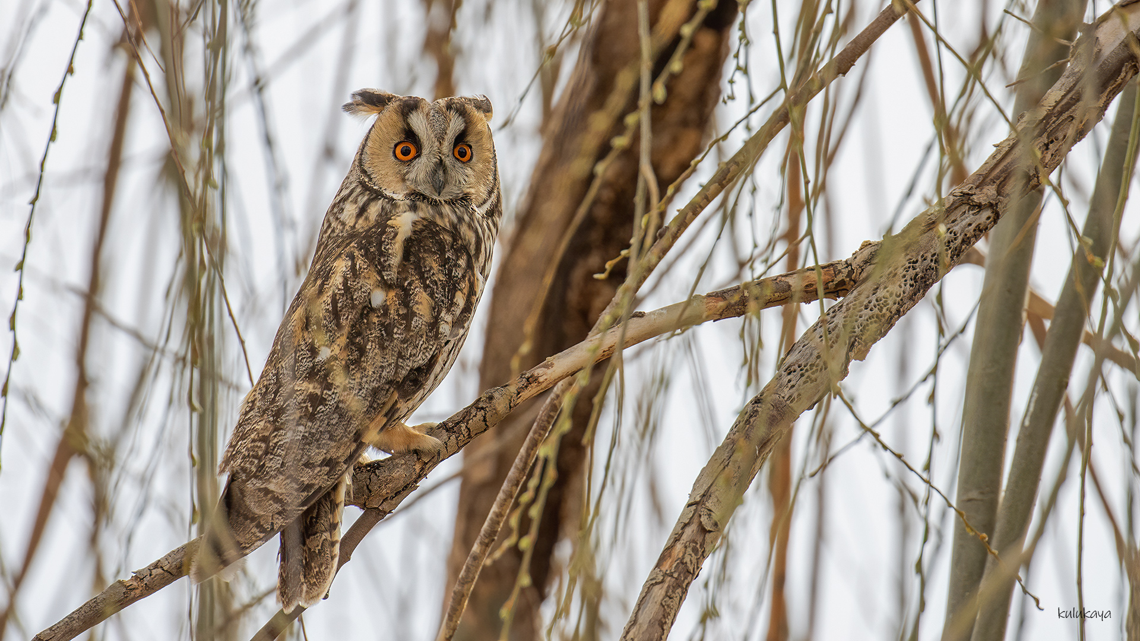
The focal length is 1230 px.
How much distance lies between pixel (332, 472) and the owl @ (363, 335), point to point? Report lengths in cm.

9.5

How much distance lies between pixel (410, 240) and pixel (685, 115), point to point? Report lengths in cm.

32.8

For this image, determine the depth of the owl @ (363, 335). Report lengths in cm.

84.1

Please report the distance between the lens and pixel (410, 240). Report lengths in cm.

88.7

depth from camera for pixel (339, 461)
Report lengths in cm.

81.8

Is pixel (685, 115) less than 90 centimetres away from where the picture was taken?

no

I'd like the distance from the camera to pixel (332, 472). Report lengths in cm.

81.4

